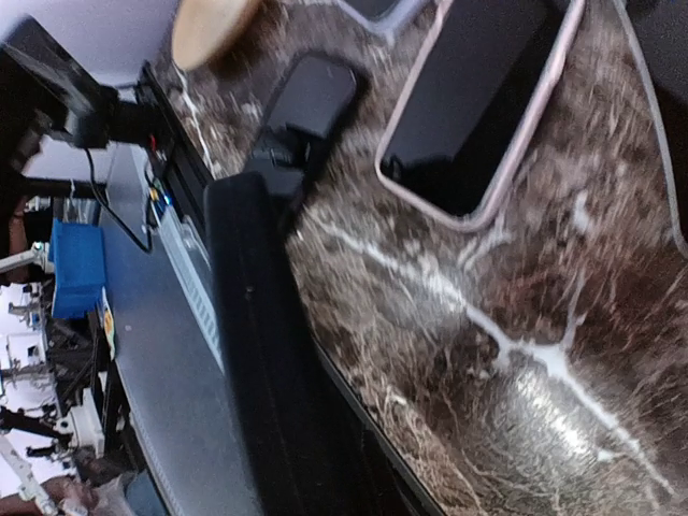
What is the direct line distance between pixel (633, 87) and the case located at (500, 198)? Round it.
approx. 9cm
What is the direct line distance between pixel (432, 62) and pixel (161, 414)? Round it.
approx. 54cm
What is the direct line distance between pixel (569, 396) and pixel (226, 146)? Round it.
approx. 34cm
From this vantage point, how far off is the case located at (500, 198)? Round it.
approx. 16cm
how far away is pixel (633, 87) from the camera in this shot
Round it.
approx. 12cm
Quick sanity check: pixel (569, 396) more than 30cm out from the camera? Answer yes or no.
no
